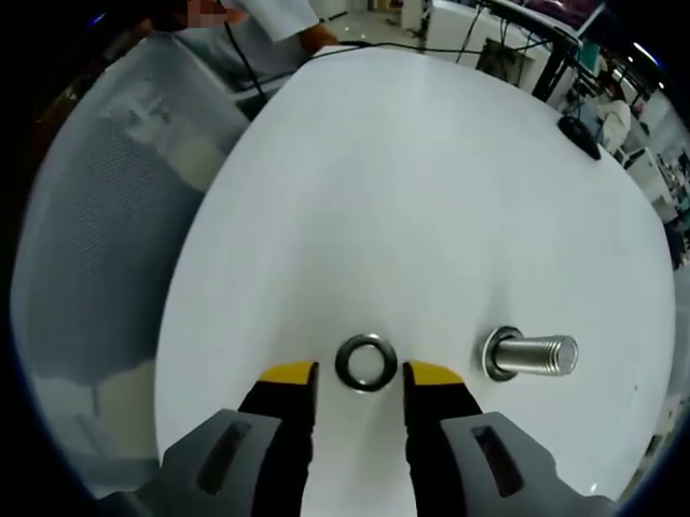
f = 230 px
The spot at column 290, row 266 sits 142 mm from the camera.
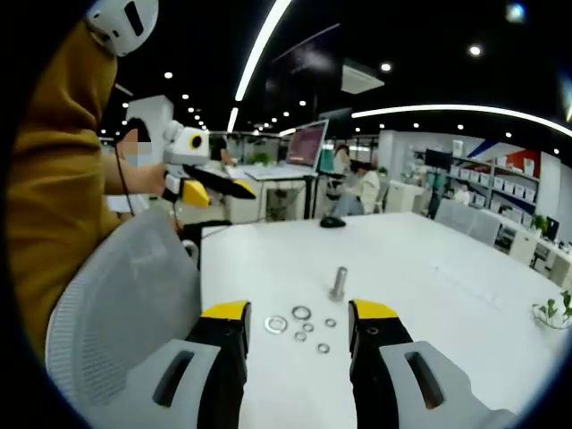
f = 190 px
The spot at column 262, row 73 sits 2779 mm from the camera.
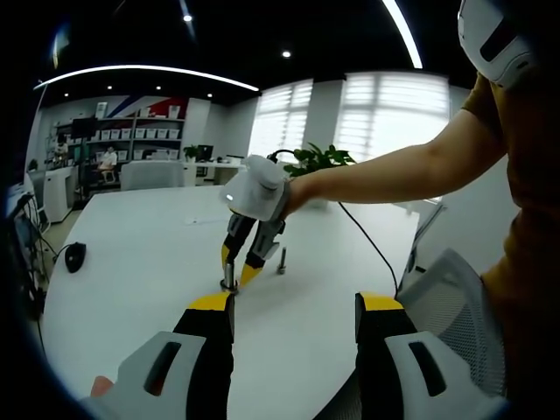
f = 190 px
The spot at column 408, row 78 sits 1513 mm from the camera.
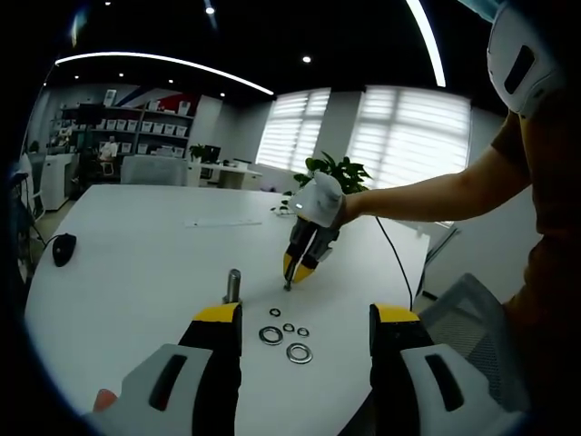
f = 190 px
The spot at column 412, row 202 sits 284 mm from the camera.
